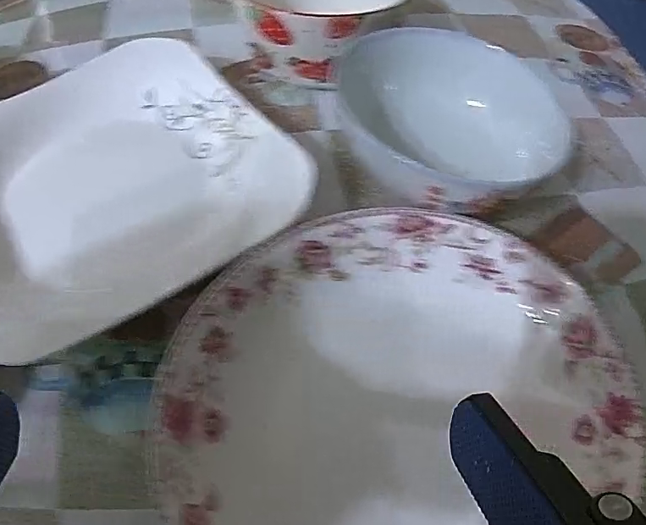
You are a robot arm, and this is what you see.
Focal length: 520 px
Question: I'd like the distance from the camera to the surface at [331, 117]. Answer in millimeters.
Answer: 286 millimeters.

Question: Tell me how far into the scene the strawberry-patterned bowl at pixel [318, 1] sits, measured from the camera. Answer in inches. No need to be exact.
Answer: 13 inches.

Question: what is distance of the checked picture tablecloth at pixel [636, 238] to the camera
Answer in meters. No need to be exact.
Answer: 0.25 meters.

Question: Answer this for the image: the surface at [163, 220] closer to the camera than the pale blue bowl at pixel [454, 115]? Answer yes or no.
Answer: Yes.

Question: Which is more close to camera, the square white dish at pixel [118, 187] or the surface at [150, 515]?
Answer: The surface at [150, 515].

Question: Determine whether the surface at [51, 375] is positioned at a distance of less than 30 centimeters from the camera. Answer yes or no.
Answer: Yes.

